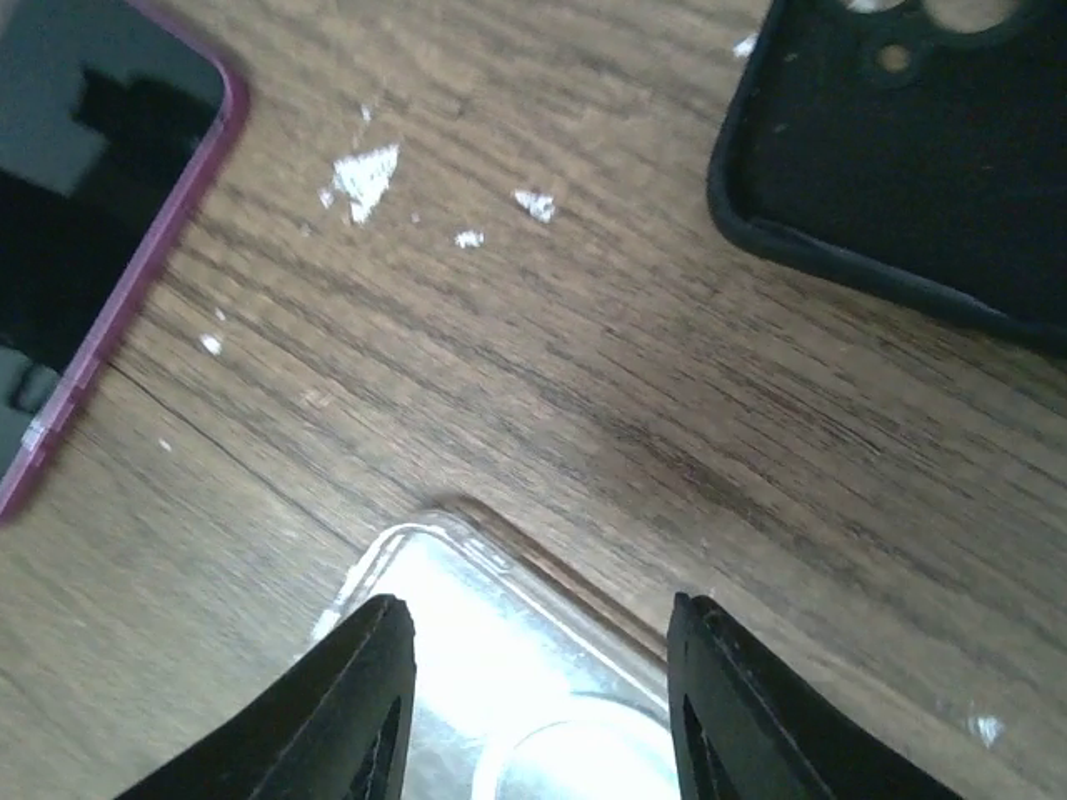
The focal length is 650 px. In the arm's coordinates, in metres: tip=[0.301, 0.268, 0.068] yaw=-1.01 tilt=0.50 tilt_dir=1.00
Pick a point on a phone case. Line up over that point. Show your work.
Phone case: pixel (50, 424)
Going straight down, the gripper lands at: (592, 557)
Offset right in the image ≈ -0.146 m
Offset up in the image ≈ 0.029 m
Image right, in the arm's axes = (cos(yaw), sin(yaw)) = (cos(-1.01), sin(-1.01)) = (0.532, -0.847)
Image up, in the arm's axes = (-sin(yaw), cos(yaw)) = (0.847, 0.532)
Move = offset right × image right + offset up × image up = -0.146 × (0.532, -0.847) + 0.029 × (0.847, 0.532) = (-0.053, 0.139) m
Goal = tip + move = (0.301, 0.268) + (-0.053, 0.139) = (0.248, 0.407) m
Length of the move = √((-0.053)² + 0.139²) = 0.149 m
Lined up before the move (within 0.02 m)? 0.149 ≥ 0.02, so no
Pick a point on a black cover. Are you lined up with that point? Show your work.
Black cover: pixel (909, 184)
Going straight down, the gripper lands at: (592, 557)
Offset right in the image ≈ 0.062 m
Offset up in the image ≈ 0.077 m
Image right, in the arm's axes = (cos(yaw), sin(yaw)) = (cos(-1.01), sin(-1.01)) = (0.532, -0.847)
Image up, in the arm's axes = (-sin(yaw), cos(yaw)) = (0.847, 0.532)
Move = offset right × image right + offset up × image up = 0.062 × (0.532, -0.847) + 0.077 × (0.847, 0.532) = (0.098, -0.012) m
Goal = tip + move = (0.301, 0.268) + (0.098, -0.012) = (0.399, 0.256) m
Length of the move = √(0.098² + (-0.012)²) = 0.099 m
Lined up (within 0.02 m)? 0.099 ≥ 0.02, so no
